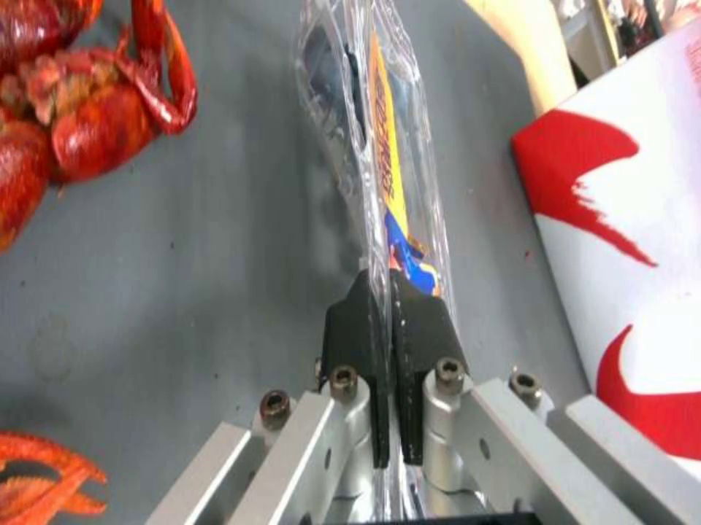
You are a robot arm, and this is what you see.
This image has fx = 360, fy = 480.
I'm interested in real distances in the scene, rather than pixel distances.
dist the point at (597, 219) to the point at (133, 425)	373 millimeters.
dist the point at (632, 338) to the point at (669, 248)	69 millimeters.
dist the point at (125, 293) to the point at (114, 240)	16 millimeters.
